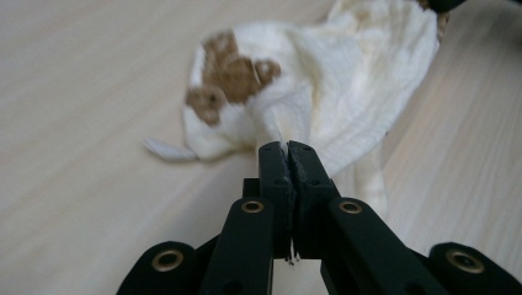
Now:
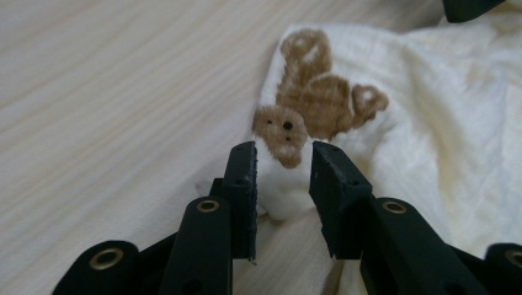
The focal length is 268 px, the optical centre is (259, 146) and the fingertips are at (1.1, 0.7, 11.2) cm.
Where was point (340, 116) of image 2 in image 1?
[250, 85]
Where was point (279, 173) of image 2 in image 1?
[205, 130]
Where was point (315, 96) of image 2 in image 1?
[231, 74]
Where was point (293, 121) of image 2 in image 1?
[216, 94]
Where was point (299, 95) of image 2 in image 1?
[219, 74]
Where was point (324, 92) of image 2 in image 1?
[237, 70]
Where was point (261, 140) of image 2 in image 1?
[192, 111]
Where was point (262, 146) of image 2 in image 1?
[193, 115]
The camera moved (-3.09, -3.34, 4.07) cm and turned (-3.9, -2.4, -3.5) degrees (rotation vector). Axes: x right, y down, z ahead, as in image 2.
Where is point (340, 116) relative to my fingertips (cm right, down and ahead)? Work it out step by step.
Match in image 1: (250, 85)
Lens distortion: small
Corrected for the turn = (250, 85) rotated by (3.9, 2.4, 3.5) degrees = (266, 65)
Disparity in x = 266 - 340 = -74 px
Pixels from centre = 266 - 259 = 7 px
Depth = (focal length * move right - pixels from centre * move ahead) / disparity = (268 * (-3.09) - 7 * 4.07) / (-74) = (-828.12 - 28.49) / (-74) = -856.61 / (-74) = 11.6 cm
Right of the camera = (x - centre x) * depth / focal length = (340 - 259) * 11.6 / 268 = 3.5 cm
Down from the camera = (y - centre y) * depth / focal length = (116 - 146) * 11.6 / 268 = -1.3 cm
From the fingertips = (right, down, depth) - fingertips = (3.5, -1.3, 11.6) - (1.1, 0.7, 11.2) = (2.4, -2.0, 0.4) cm
If I closed now, would that point be between the fingertips? no
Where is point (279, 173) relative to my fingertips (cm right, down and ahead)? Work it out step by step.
Match in image 1: (205, 130)
Lens distortion: small
Corrected for the turn = (205, 130) rotated by (3.9, 2.4, 3.5) degrees = (218, 109)
Disparity in y = 109 - 173 = -64 px
Pixels from centre = 109 - 146 = -37 px
Depth = (focal length * move down - pixels from centre * move ahead) / disparity = (268 * (-3.34) - (-37) * 4.07) / (-64) = (-895.12 - (-150.59)) / (-64) = -744.53 / (-64) = 11.6 cm
Right of the camera = (x - centre x) * depth / focal length = (279 - 259) * 11.6 / 268 = 0.9 cm
Down from the camera = (y - centre y) * depth / focal length = (173 - 146) * 11.6 / 268 = 1.2 cm
From the fingertips = (right, down, depth) - fingertips = (0.9, 1.2, 11.6) - (1.1, 0.7, 11.2) = (-0.2, 0.5, 0.4) cm
If I closed now, would that point be between the fingertips? yes
